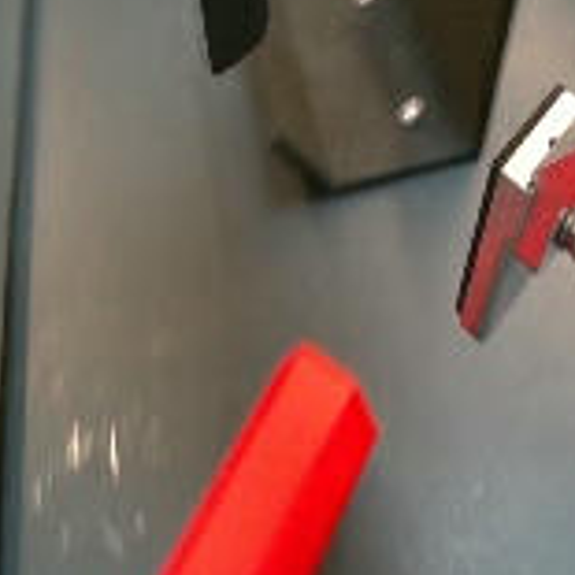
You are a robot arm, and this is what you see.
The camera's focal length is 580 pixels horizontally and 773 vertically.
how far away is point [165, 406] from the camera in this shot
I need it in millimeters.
235 mm
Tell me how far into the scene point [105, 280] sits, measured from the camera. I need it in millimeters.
263 mm
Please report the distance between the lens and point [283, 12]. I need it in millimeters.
327 mm
